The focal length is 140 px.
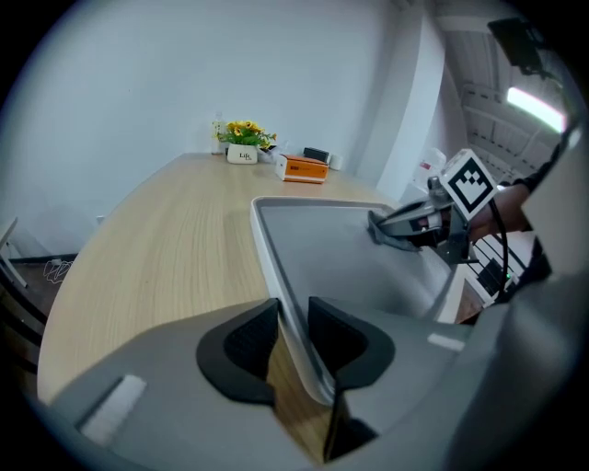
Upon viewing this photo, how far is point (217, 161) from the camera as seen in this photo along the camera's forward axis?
495 millimetres

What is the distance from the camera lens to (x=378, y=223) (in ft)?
0.738

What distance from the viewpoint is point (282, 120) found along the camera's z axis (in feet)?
2.258

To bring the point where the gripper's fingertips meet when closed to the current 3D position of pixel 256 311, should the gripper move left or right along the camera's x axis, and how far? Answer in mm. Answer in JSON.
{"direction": "left", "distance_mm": 32}

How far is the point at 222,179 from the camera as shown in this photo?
337 mm

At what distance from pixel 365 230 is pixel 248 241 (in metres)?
0.207

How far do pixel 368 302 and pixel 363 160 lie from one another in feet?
4.220

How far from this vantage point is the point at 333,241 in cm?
19.8

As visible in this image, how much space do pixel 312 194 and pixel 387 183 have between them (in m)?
1.040

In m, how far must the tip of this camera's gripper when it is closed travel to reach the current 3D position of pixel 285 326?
0.030

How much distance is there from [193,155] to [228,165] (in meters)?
0.282

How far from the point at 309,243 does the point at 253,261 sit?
7.5 cm

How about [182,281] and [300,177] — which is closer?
[182,281]

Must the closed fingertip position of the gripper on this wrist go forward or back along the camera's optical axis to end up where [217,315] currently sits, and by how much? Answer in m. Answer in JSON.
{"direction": "back", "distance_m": 0.046}

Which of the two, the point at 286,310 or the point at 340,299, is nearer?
the point at 286,310

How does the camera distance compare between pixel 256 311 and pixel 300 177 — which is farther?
pixel 300 177

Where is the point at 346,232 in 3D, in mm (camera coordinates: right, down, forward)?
(87, -2, 226)

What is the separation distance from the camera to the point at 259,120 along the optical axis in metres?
0.643

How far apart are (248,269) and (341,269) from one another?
107 millimetres

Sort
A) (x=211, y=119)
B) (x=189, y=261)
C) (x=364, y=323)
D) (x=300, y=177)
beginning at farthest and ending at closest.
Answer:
(x=211, y=119), (x=300, y=177), (x=189, y=261), (x=364, y=323)

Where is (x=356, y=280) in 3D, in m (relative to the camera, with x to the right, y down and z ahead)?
(0.071, 0.054, 0.149)

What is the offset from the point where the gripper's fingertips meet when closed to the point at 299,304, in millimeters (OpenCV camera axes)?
(-4, 12, 10)

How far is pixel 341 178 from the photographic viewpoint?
0.666 m

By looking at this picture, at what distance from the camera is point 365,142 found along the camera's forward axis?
98.1 cm

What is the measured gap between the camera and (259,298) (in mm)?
119

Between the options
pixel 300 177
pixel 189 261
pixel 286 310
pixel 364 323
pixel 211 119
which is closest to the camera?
pixel 364 323

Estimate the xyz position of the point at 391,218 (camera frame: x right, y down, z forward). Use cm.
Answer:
(17.0, -2.7, 21.5)
